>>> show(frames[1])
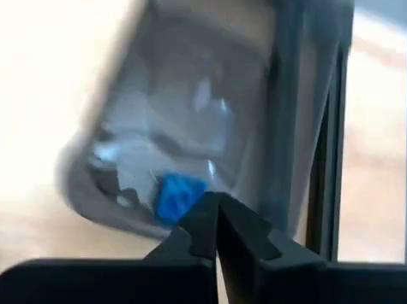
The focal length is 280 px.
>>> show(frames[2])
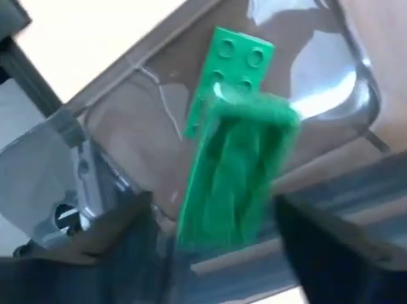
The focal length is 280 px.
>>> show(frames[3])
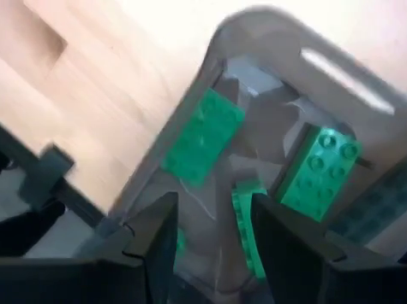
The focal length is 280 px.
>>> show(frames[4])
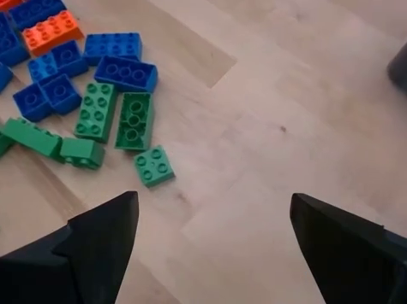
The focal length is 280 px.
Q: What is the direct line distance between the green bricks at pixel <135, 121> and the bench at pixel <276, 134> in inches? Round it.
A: 6 in
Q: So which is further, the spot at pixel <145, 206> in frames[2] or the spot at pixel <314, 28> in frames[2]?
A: the spot at pixel <314, 28> in frames[2]
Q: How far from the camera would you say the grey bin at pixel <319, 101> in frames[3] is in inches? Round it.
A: 8 in
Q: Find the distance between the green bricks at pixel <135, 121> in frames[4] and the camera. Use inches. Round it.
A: 12 in
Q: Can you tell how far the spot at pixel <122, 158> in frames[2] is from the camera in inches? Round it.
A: 8 in
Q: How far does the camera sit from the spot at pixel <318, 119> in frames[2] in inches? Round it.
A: 7 in
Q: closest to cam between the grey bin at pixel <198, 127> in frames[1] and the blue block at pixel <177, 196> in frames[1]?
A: the blue block
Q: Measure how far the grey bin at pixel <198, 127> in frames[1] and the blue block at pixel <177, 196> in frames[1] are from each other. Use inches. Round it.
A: 3 in
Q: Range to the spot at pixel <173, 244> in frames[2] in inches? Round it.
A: 9 in
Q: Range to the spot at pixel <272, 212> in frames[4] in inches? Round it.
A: 11 in
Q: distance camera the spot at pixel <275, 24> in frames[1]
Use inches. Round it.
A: 11 in
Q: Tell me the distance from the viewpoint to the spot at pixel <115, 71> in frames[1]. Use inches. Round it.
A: 9 in
